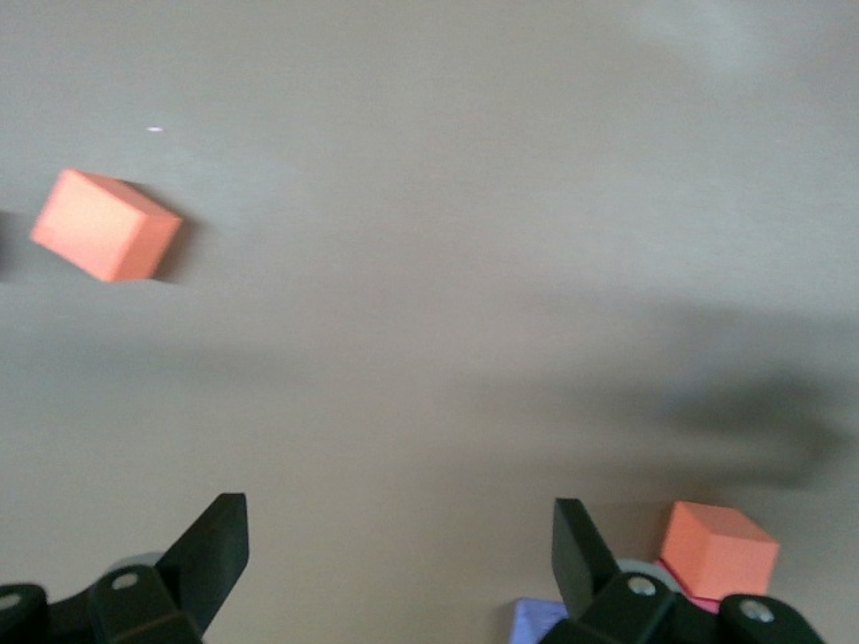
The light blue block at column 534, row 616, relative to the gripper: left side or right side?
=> It's right for the light blue block at column 534, row 616.
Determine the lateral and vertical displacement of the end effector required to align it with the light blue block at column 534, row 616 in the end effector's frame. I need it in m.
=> The gripper should go 0.105 m right and 0.238 m down.
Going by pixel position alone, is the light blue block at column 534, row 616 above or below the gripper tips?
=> The light blue block at column 534, row 616 appears below the gripper tips in the picture.
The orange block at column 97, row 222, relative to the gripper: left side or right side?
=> It's left for the orange block at column 97, row 222.
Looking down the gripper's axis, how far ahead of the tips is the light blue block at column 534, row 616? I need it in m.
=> Approximately 0.303 m.
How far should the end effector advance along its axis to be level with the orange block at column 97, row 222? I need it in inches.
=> Around 9.0 in forward.
